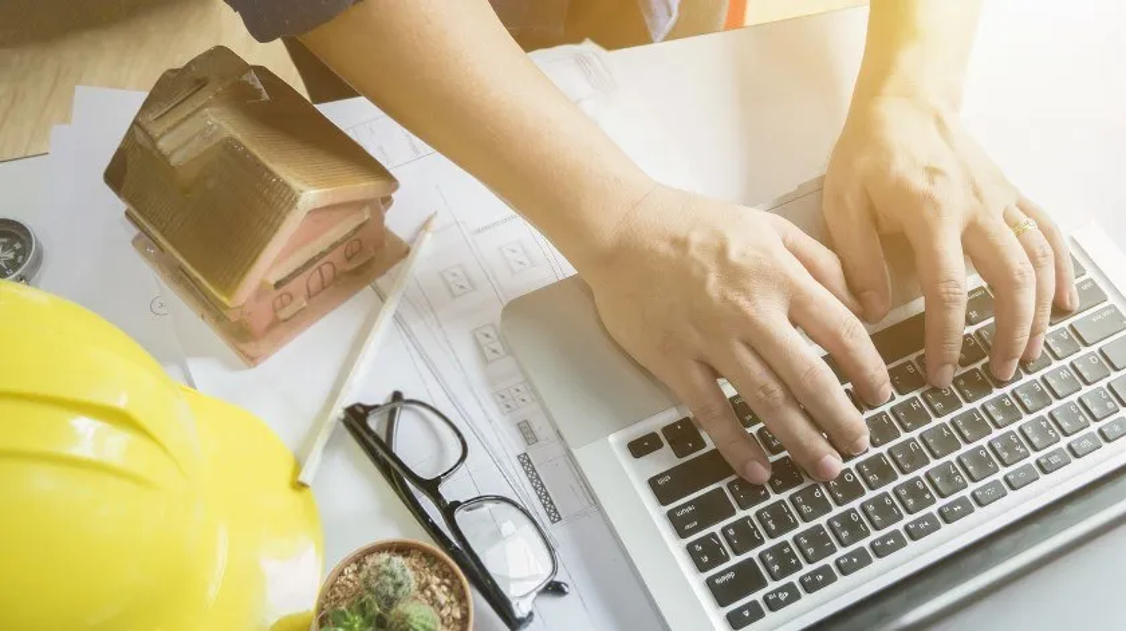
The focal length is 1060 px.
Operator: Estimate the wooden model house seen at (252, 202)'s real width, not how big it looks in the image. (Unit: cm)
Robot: Approximately 11.0 cm.
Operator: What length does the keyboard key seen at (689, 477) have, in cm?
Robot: Approximately 3.7 cm.
